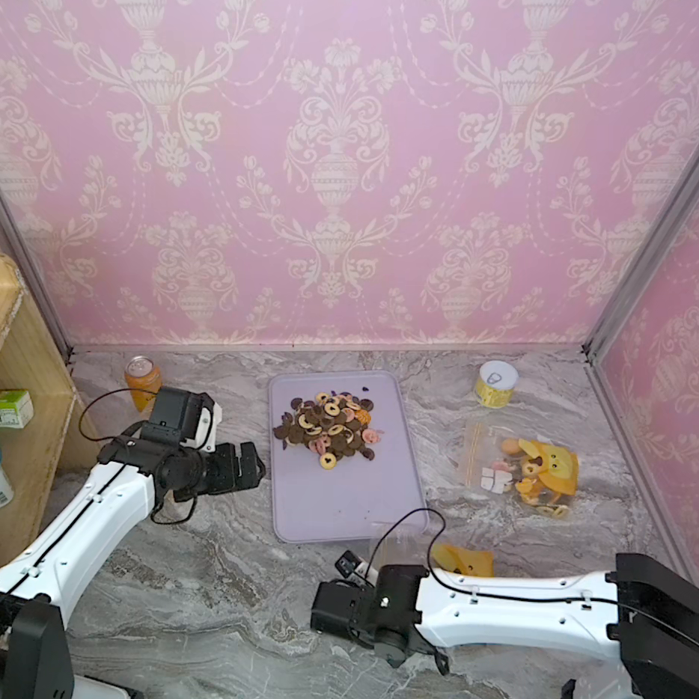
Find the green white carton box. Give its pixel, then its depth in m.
(9, 408), 0.791 m
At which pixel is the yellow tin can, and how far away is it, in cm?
(495, 382), 109.9 cm
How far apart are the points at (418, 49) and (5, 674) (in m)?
0.90
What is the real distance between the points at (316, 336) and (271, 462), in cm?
35.4
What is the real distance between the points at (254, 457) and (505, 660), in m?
0.48
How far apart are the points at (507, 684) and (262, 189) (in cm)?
87.7
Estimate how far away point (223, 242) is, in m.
1.05
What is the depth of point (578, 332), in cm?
125.0
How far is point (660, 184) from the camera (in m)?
0.97
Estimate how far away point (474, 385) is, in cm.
114.1
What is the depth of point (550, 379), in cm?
117.5
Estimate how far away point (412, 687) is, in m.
0.80
